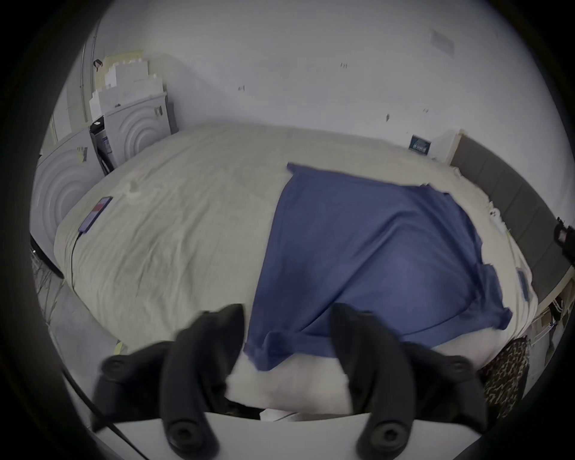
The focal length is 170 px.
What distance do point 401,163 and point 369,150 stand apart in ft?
0.540

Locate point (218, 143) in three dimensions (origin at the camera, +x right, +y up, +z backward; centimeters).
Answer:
(-29.9, 37.2, -62.6)

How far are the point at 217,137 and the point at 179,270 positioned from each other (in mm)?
707

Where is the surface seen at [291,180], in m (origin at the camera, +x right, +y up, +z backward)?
(0.008, 0.125, -0.411)

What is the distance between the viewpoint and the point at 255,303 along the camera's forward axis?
8.26 inches

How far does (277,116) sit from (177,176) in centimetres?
84.8

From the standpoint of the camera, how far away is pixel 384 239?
0.297 meters

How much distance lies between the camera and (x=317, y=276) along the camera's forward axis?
0.798 ft

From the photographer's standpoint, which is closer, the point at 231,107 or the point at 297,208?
the point at 297,208

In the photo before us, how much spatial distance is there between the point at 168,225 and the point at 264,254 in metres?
0.217

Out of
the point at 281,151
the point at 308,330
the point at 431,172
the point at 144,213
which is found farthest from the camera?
the point at 431,172

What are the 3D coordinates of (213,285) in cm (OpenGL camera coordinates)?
(-10.9, -8.0, -22.3)

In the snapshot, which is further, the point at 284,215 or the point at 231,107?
the point at 231,107

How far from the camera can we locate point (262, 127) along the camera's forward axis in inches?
33.52

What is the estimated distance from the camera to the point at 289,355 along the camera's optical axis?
0.169 meters

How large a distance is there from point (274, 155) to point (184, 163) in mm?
315

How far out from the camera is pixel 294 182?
404 millimetres

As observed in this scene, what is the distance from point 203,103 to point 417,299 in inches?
59.96

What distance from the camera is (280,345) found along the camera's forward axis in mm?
172

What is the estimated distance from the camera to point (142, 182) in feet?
1.331

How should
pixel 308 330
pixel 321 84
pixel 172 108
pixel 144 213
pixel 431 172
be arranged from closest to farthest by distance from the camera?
pixel 308 330, pixel 144 213, pixel 431 172, pixel 321 84, pixel 172 108

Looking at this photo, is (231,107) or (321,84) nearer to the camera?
(321,84)

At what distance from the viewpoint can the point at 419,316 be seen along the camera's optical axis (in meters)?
0.190
